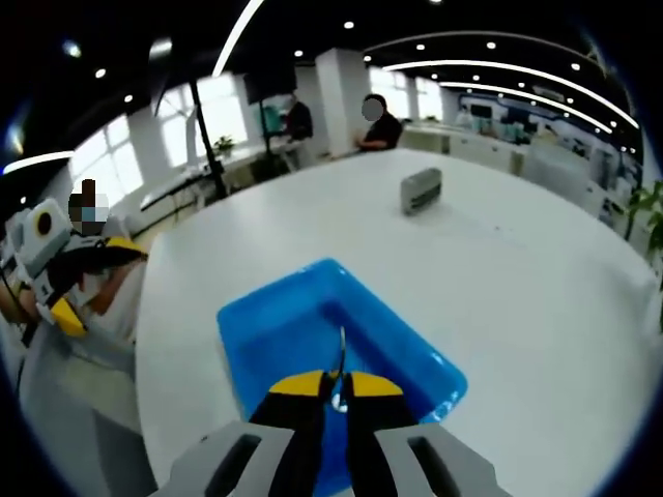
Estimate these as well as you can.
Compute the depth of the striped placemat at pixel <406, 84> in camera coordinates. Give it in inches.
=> Not visible.
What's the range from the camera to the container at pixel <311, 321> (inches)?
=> Approx. 8.6 inches.
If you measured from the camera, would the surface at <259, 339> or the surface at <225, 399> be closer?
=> The surface at <225, 399>.
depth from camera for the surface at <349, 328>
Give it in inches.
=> Approx. 8.0 inches.
